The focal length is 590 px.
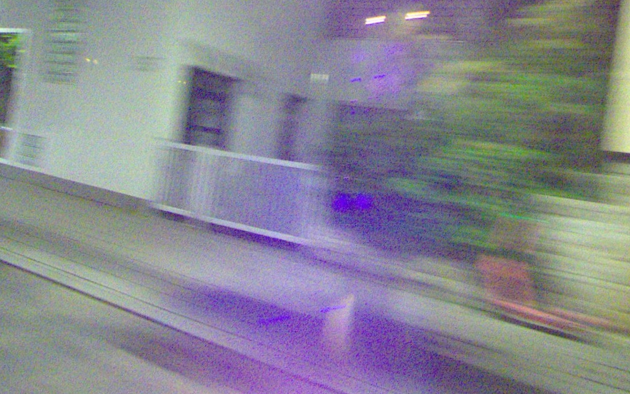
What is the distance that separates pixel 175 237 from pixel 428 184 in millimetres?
3668

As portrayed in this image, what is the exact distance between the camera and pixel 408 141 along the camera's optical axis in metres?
7.30

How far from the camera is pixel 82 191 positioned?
10.9 meters

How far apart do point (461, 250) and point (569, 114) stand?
195 centimetres

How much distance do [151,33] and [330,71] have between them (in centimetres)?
461

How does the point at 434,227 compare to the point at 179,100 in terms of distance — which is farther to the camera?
the point at 179,100

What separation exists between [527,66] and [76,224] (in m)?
6.33

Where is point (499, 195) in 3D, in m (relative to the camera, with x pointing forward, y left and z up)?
(6.64, -2.12, 0.02)

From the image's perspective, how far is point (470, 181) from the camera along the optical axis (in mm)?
6890

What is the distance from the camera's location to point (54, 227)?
8008 millimetres

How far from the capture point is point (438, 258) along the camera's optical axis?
7.05 metres

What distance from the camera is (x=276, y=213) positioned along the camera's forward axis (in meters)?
9.03

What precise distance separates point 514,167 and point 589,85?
4.01 feet

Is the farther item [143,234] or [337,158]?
[143,234]

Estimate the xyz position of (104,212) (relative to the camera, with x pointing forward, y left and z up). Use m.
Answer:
(9.80, 3.41, -0.22)

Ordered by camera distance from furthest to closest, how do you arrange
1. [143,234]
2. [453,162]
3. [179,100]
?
[179,100] → [143,234] → [453,162]

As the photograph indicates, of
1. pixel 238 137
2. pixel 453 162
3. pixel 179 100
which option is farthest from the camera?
pixel 238 137

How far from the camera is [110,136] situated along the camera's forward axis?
417 inches

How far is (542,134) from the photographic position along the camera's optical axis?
24.0 feet

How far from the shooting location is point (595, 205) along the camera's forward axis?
6050 millimetres

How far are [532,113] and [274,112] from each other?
699cm

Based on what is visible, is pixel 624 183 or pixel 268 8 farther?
pixel 268 8

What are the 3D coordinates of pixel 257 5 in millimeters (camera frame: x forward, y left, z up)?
(11485, 1132, 3665)
